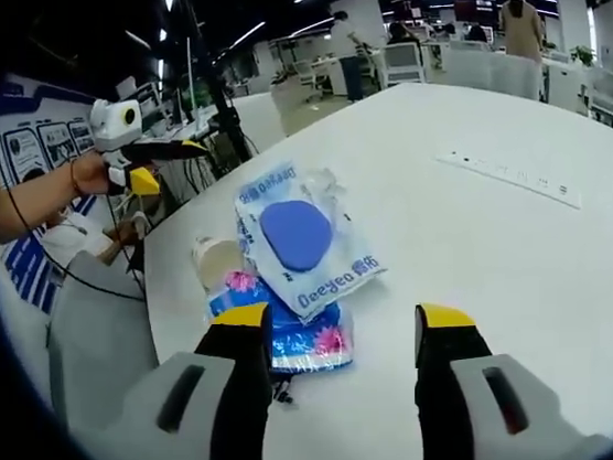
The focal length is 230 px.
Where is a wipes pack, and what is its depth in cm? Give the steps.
Pixel: (298, 237)
Endpoints: (254, 268), (342, 208)
Size in pixels = sqrt((342 - 254)^2 + (268 - 208)^2) = 107 px
Actual size ≈ 12.6 cm
Depth = focal length * actual size / size in pixels = 230 * 12.6 / 107 = 27.1 cm
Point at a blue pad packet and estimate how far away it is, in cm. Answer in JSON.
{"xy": [318, 346], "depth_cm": 18.5}
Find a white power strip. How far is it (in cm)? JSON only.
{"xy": [530, 179], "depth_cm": 29.8}
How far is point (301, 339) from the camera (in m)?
0.19
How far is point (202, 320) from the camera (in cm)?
24.5
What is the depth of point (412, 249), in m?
0.27
